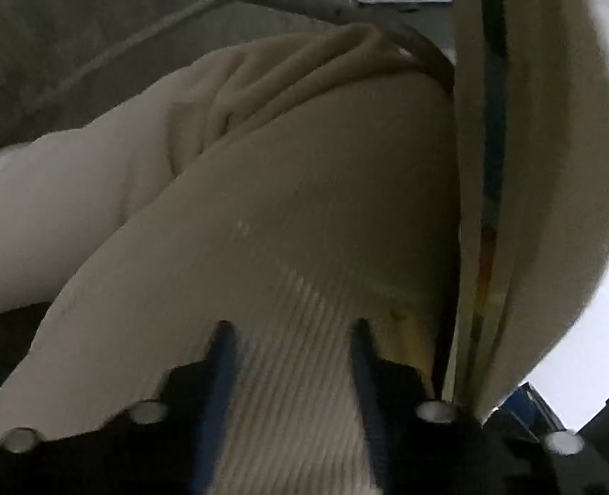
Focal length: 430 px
camera-to-surface at x=23, y=116 minus camera-to-surface at x=329, y=321?
Answer:
0.317 metres
I want the one farther from the camera, the surface at x=327, y=239 or the surface at x=308, y=417.
Answer:
the surface at x=327, y=239
What's the depth of the surface at x=289, y=383 in this frame?
Answer:
0.117 metres
For the surface at x=300, y=423 and the surface at x=605, y=295, which is farther from the camera?
Answer:
the surface at x=605, y=295
distance the surface at x=23, y=116 and the surface at x=300, y=423
Answer:
0.537 metres
